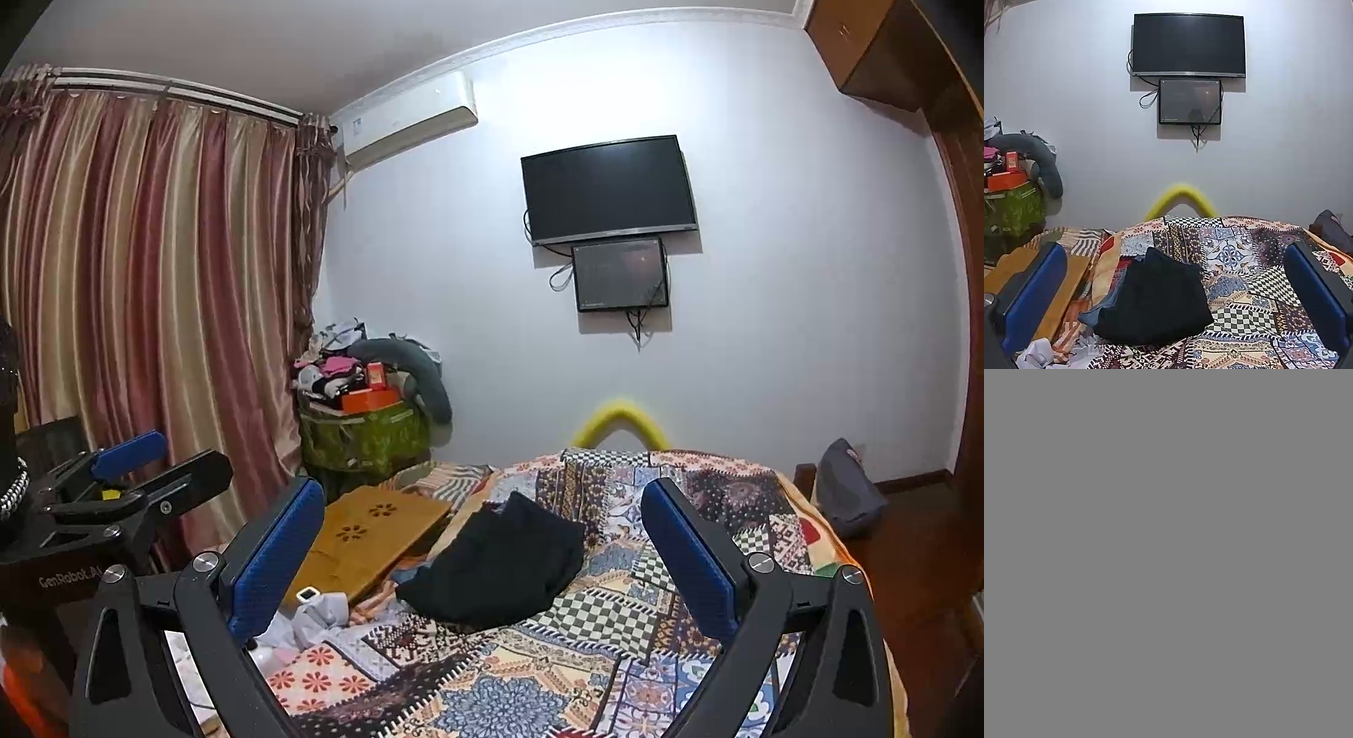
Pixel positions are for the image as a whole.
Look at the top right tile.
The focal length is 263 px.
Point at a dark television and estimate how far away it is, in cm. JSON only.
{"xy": [1189, 45], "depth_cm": 149.8}
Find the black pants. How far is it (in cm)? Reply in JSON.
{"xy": [1153, 304], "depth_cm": 59.5}
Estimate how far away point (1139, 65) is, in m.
1.53
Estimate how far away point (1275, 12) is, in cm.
151.2
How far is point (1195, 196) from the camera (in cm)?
173.0
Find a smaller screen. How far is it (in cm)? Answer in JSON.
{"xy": [1190, 101], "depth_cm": 156.7}
